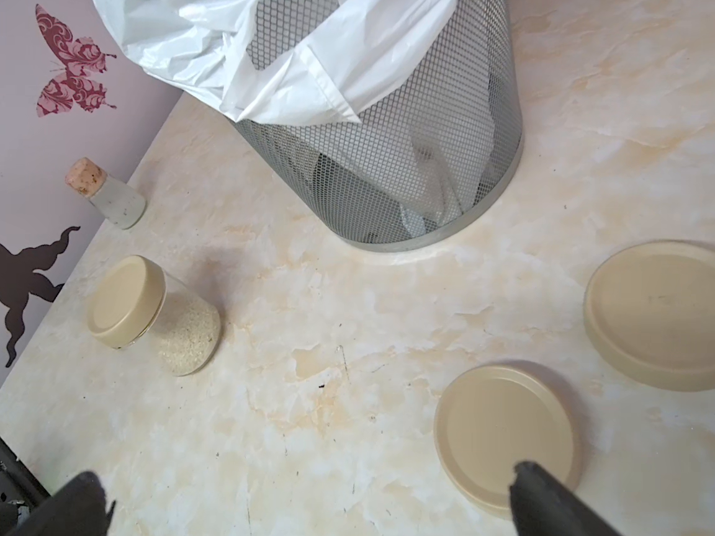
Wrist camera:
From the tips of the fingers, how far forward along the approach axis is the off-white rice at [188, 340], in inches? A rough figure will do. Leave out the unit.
11

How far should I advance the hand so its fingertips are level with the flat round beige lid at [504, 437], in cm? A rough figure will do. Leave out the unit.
13

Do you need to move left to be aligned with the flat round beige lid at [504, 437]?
no

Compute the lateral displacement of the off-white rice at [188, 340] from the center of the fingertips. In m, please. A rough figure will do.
0.12 left

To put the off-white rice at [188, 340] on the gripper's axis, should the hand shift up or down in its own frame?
down

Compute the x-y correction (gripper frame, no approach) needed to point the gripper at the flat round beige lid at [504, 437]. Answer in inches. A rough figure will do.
5 right, 5 down

